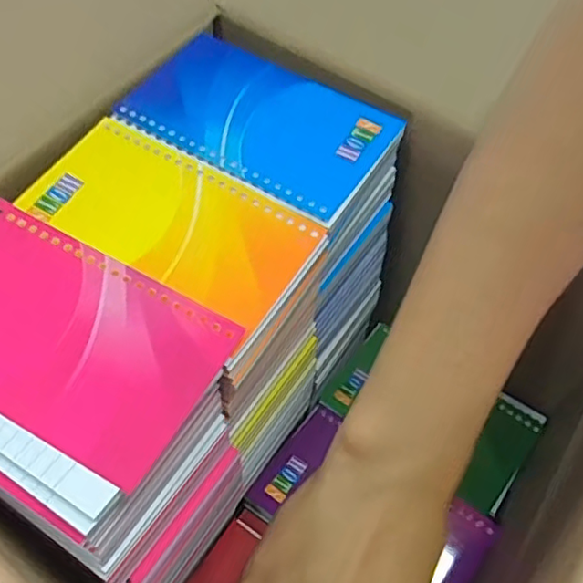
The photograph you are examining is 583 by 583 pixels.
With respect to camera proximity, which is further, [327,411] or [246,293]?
[327,411]

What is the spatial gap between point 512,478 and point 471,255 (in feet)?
0.714

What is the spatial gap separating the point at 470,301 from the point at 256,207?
0.108 meters

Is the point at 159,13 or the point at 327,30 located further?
the point at 327,30

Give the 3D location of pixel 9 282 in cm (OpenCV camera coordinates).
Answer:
(-11.8, -0.4, 25.4)

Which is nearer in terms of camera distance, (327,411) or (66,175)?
(66,175)

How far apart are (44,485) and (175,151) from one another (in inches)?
6.68

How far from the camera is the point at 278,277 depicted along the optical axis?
271 mm

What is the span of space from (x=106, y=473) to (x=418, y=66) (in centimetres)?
42.8

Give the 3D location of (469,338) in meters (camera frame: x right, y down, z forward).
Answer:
(0.067, 0.018, 0.236)

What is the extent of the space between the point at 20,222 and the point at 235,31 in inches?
7.23

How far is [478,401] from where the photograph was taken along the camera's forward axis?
238mm

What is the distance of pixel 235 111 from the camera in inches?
12.79

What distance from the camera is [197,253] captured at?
0.886 feet

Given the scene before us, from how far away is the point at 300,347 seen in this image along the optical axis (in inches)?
12.61

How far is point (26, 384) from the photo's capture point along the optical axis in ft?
0.746

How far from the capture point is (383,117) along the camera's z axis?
32.7cm

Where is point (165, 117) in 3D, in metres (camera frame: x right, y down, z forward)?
(-0.064, -0.088, 0.320)

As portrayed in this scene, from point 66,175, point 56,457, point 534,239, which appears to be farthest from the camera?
point 66,175

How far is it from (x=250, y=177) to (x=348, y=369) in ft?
0.602

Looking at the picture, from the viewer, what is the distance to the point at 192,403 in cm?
23.3

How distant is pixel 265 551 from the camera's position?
24.8 cm

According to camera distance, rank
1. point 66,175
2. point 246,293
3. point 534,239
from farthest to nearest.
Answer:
point 66,175
point 246,293
point 534,239
